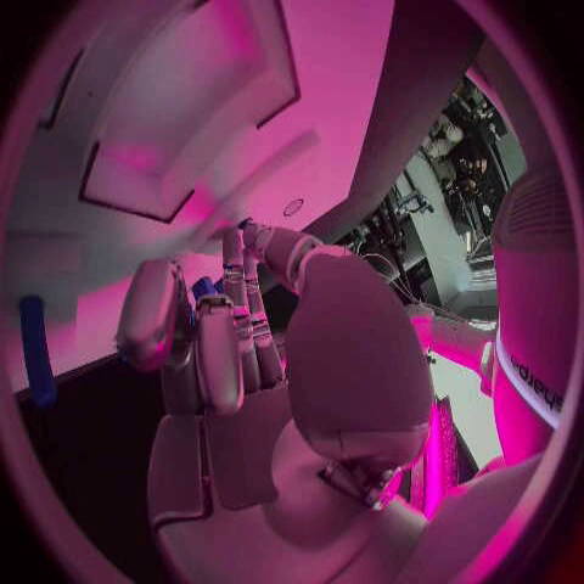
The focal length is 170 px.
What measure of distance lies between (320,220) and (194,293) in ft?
0.723

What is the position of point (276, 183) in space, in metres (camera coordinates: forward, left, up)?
(0.108, 0.008, 0.062)

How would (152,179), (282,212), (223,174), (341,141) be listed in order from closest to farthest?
1. (152,179)
2. (223,174)
3. (341,141)
4. (282,212)

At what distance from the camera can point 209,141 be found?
0.044 meters

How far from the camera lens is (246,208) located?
0.113 m

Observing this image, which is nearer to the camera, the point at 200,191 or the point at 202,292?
the point at 200,191

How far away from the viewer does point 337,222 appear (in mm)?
357

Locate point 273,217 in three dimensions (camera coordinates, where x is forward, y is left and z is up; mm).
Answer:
(149, 14, 56)

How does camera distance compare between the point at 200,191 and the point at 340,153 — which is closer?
the point at 200,191

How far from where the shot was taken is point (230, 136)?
0.047 meters

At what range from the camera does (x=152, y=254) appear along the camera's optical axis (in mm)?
90

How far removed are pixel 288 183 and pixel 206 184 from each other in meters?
0.066

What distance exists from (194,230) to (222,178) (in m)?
0.040

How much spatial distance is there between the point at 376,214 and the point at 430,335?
14.78 inches

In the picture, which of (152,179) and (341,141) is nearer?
(152,179)

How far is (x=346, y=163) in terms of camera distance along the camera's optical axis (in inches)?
5.57

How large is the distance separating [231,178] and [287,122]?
1.56 inches

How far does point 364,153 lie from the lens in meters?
0.142

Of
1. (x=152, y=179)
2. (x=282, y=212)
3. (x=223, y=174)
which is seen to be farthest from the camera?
(x=282, y=212)

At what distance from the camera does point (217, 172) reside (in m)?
0.072

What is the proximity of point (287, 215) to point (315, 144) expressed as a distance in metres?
0.074

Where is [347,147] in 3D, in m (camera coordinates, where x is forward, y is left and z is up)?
(0.117, -0.052, 0.101)

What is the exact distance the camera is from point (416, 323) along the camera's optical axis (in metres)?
0.381
